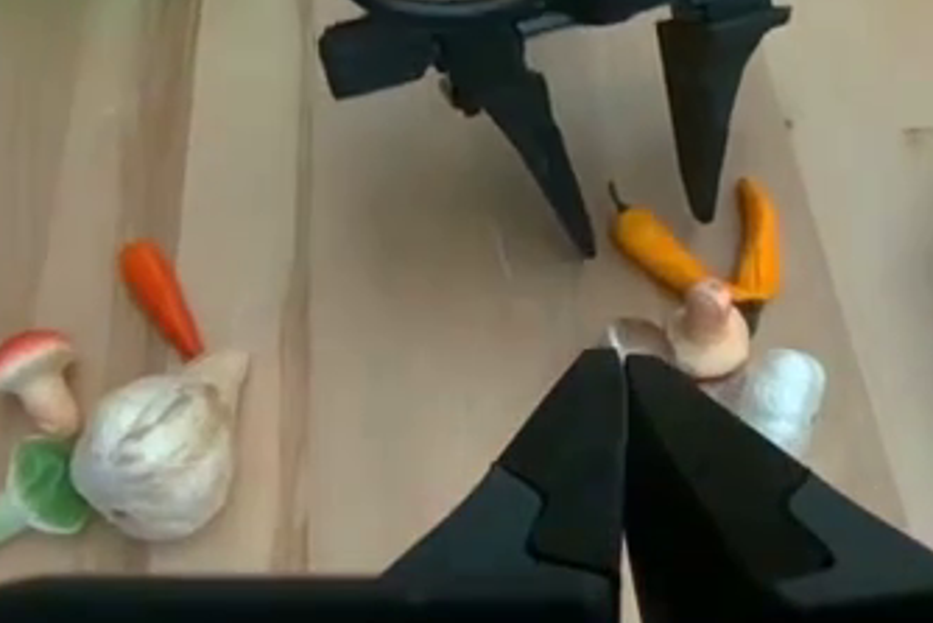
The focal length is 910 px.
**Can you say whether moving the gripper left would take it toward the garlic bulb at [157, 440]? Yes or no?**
Yes.

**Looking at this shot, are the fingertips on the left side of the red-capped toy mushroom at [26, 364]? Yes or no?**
No.

